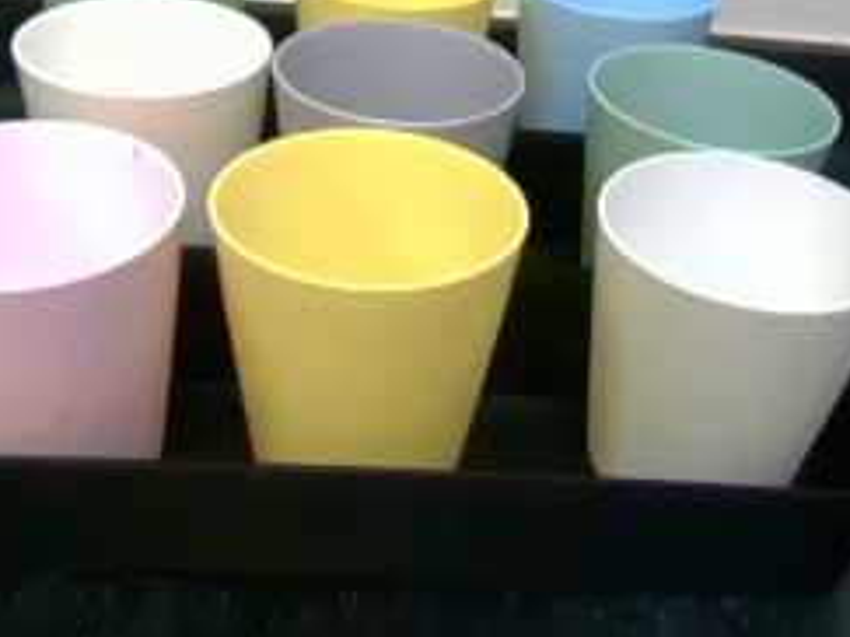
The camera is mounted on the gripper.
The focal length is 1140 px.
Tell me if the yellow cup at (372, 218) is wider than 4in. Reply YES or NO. NO.
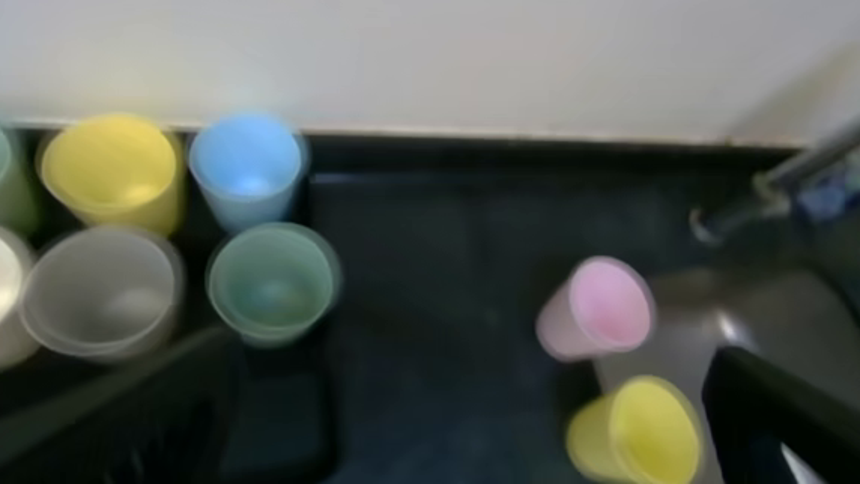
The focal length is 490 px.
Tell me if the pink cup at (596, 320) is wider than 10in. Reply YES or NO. NO.
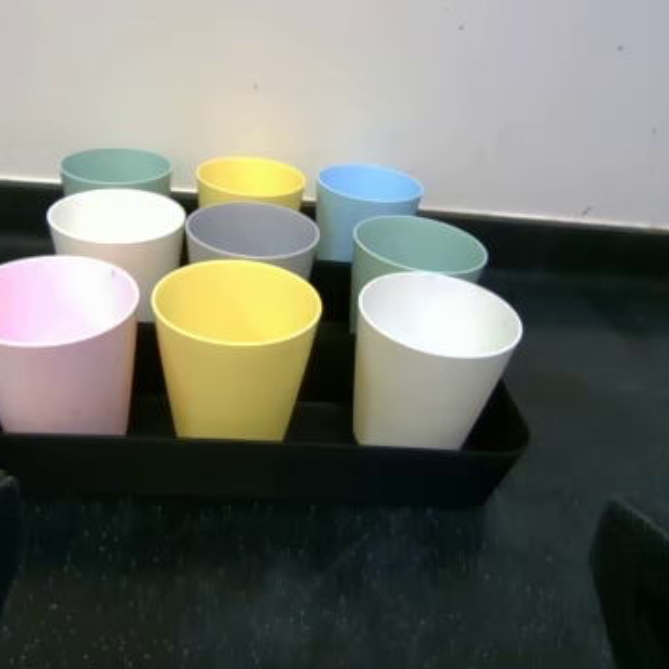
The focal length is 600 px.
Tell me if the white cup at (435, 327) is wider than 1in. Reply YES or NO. YES.
